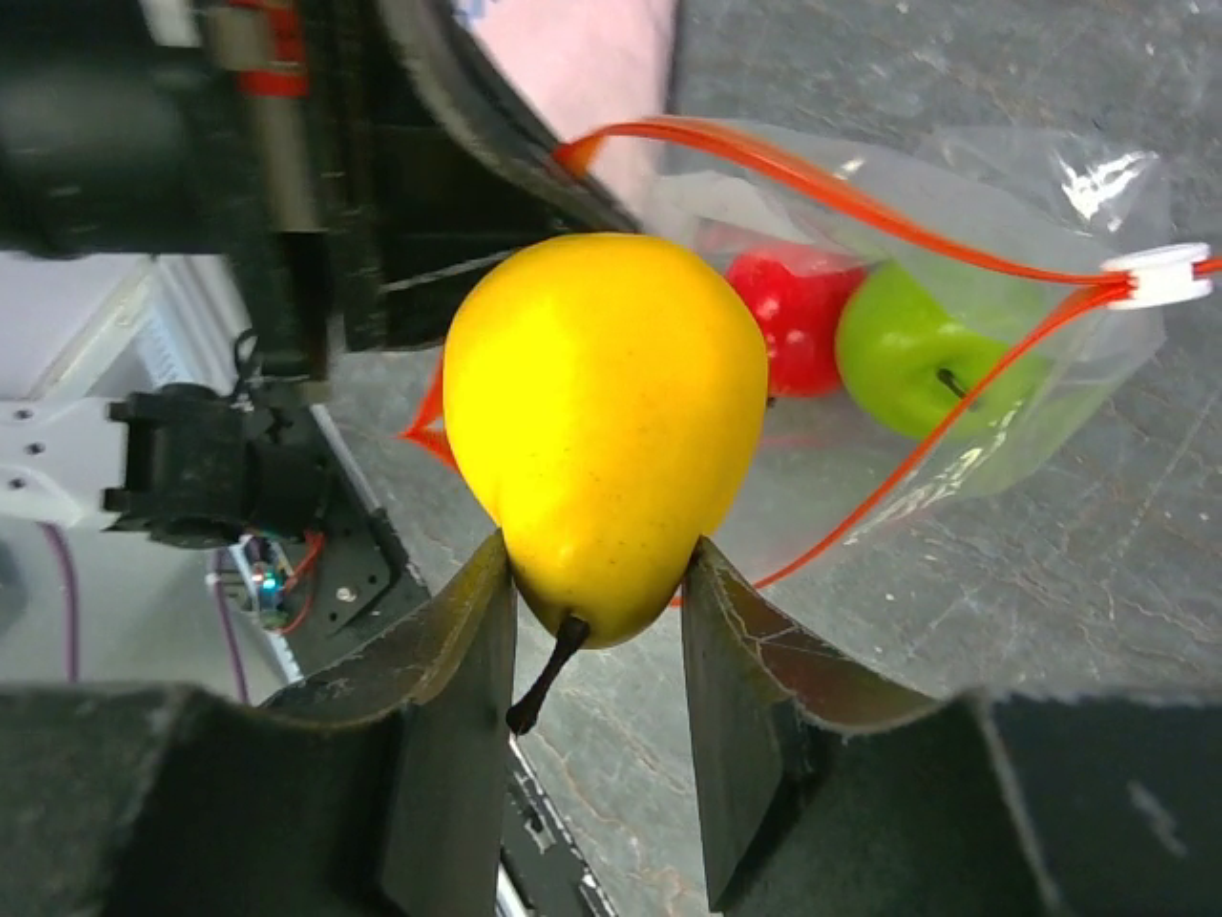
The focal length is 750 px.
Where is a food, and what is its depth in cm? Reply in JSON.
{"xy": [604, 386], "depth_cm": 13.0}
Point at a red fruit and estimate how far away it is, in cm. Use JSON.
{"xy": [795, 287], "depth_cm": 33.1}
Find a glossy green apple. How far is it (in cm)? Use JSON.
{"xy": [909, 358], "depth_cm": 27.8}
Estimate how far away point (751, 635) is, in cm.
9.3
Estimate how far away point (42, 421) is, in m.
0.361
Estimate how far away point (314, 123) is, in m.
0.118
